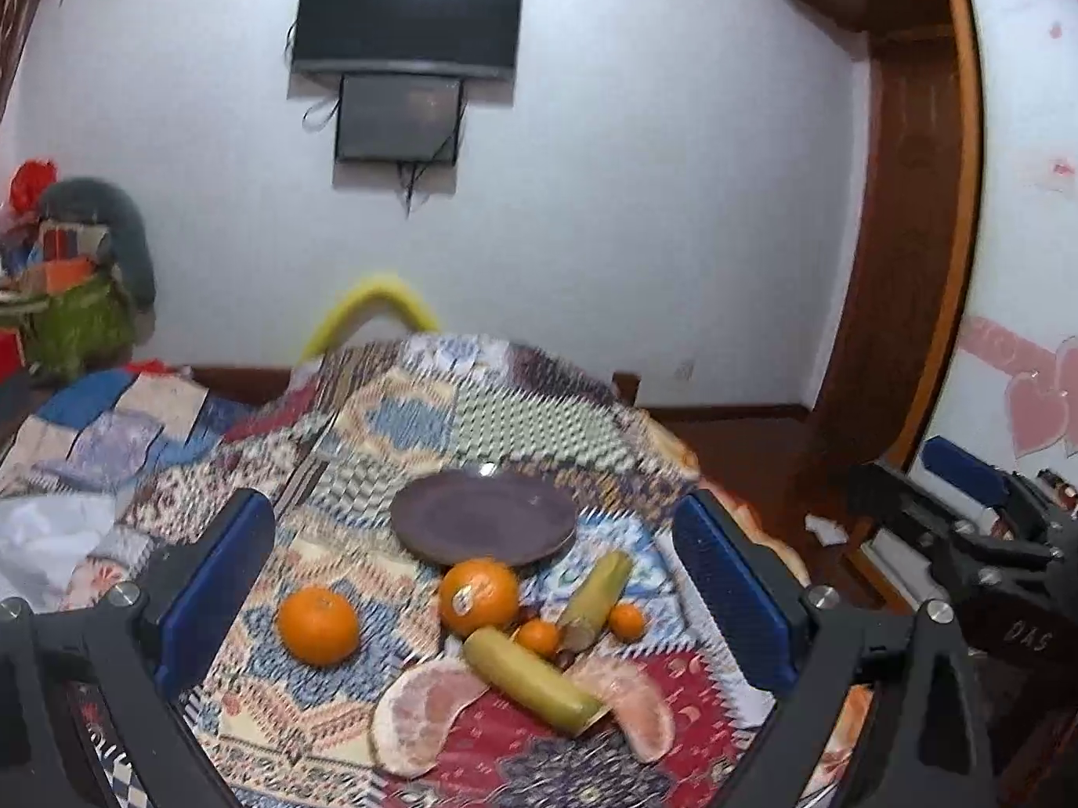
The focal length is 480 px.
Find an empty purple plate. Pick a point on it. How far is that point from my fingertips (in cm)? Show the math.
Where the fingertips would meet: pixel (473, 481), depth ≈ 13.1 cm
Empty purple plate: pixel (483, 517), depth ≈ 49.4 cm
Ahead = object depth − fingertip depth = 49.4 − 13.1 = 36.3 cm
Right of the fingertips ≈ 1.0 cm
Down from the fingertips ≈ 13.8 cm
Distance = √(ahead² + right² + down²) = √(36.3² + 1.0² + 13.8²) = 38.8 cm
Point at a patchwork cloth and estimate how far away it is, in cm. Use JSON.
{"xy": [411, 414], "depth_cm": 70.4}
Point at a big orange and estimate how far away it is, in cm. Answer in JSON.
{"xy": [478, 596], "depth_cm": 33.4}
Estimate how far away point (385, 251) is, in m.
1.591
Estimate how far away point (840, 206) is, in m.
1.714
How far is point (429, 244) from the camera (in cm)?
160.2
